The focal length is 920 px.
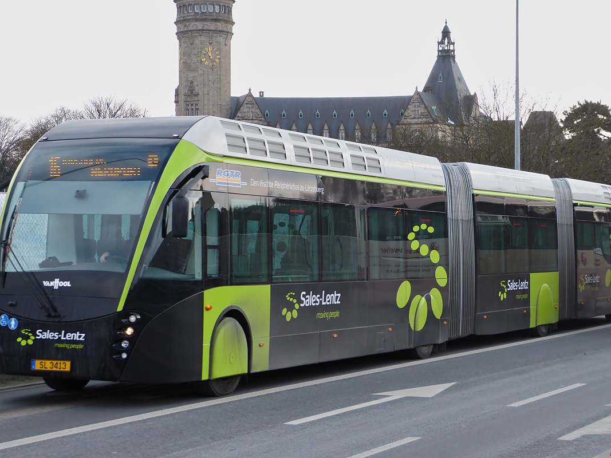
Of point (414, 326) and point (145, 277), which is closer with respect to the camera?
point (145, 277)

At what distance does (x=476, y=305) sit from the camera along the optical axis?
16.4 m

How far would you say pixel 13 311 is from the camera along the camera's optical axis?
9347 millimetres

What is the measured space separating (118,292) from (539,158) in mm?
36513

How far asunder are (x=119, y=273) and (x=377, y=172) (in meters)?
5.50

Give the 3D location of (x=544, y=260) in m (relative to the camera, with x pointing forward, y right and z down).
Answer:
(18.99, 4.95, 0.66)

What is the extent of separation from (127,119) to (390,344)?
5.51 m

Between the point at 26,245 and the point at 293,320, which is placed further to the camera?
the point at 293,320

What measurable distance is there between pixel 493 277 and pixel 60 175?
9568 mm

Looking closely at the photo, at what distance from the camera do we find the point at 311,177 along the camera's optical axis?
465 inches

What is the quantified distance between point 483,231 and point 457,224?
1000 mm

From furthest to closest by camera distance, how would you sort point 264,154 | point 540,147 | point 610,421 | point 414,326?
point 540,147, point 414,326, point 264,154, point 610,421

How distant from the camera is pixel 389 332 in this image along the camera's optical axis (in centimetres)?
1351

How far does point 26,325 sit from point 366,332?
5.18 m

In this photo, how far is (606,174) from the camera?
5094 centimetres

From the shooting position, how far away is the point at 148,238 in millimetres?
9166

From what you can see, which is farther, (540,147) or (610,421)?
(540,147)

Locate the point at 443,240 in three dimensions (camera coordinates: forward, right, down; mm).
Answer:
(15471, 2327, 198)

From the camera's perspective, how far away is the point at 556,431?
8416 millimetres

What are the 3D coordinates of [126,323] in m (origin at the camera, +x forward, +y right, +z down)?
(9.03, -1.76, 0.93)

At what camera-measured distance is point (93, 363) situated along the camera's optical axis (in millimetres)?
9007

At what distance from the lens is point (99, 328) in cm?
902

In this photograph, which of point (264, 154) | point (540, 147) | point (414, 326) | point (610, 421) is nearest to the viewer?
point (610, 421)
